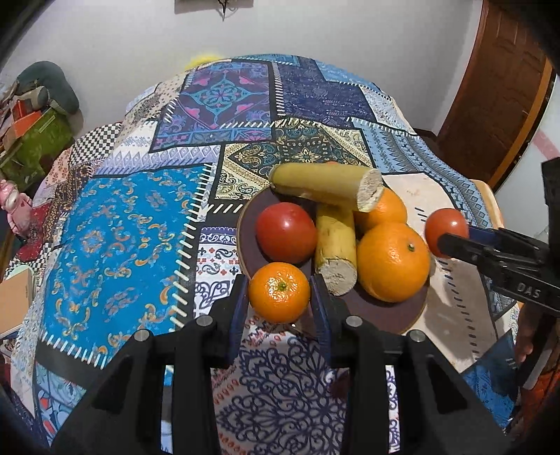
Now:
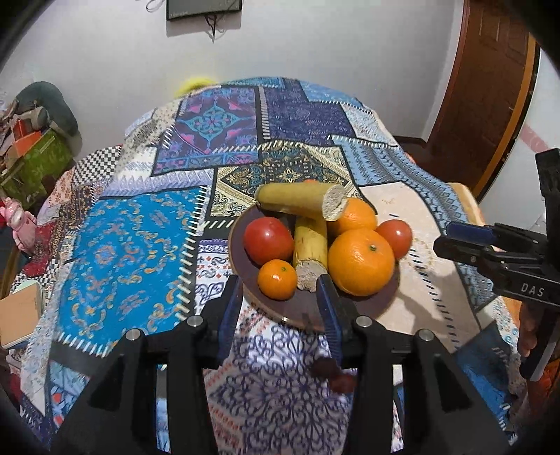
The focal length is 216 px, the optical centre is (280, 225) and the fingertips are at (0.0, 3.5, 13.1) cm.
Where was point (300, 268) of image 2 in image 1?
[326, 268]
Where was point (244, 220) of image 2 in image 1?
[256, 205]
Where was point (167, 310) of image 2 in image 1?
[160, 313]
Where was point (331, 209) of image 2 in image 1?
[366, 197]
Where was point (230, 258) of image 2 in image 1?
[238, 251]
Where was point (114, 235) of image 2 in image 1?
[103, 219]
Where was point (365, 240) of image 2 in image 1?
[403, 237]
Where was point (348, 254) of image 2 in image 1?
[384, 254]
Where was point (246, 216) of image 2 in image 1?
[257, 201]
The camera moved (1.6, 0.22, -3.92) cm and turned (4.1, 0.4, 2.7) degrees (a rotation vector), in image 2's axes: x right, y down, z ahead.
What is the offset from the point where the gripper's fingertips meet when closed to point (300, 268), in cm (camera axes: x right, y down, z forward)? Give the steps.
Match in image 1: (326, 268)
Lens distortion: small
Without the rotation = (326, 268) rotated by (-4.1, -0.4, -2.7) degrees = (328, 282)
Disparity in x = 328 - 300 = 28 px
Pixels from centre = 328 - 280 = 48 px
Depth = (focal length × move right - pixels from centre × move ahead) / disparity = (216 × 1.6 - 48 × (-3.92)) / 28 = (345.6 - (-188.16)) / 28 = 533.76 / 28 = 19.1 cm
Right of the camera = (x - centre x) × depth / focal length = (300 - 280) × 19.1 / 216 = 1.8 cm
Down from the camera = (y - centre y) × depth / focal length = (268 - 225) × 19.1 / 216 = 3.8 cm
From the fingertips = (right, down, depth) - fingertips = (1.8, 3.8, 19.1) - (0.0, 3.5, 13.1) = (1.8, 0.3, 6.0) cm
If I closed now, would that point be between the fingertips? no
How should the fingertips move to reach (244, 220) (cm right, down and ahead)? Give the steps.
Match in image 1: (256, 205)
Lens distortion: small
Without the rotation = (256, 205) rotated by (-4.1, -0.4, -2.7) degrees = (254, 222)
Disparity in x = 254 - 244 = 10 px
Pixels from centre = 254 - 280 = -26 px
Depth = (focal length × move right - pixels from centre × move ahead) / disparity = (216 × 1.6 - (-26) × (-3.92)) / 10 = (345.6 - 101.92) / 10 = 243.68 / 10 = 24.4 cm
Right of the camera = (x - centre x) × depth / focal length = (244 - 280) × 24.4 / 216 = -4.1 cm
Down from the camera = (y - centre y) × depth / focal length = (220 - 225) × 24.4 / 216 = -0.6 cm
From the fingertips = (right, down, depth) - fingertips = (-4.1, -0.6, 24.4) - (0.0, 3.5, 13.1) = (-4.1, -4.1, 11.3) cm
If I closed now, would that point be between the fingertips? no
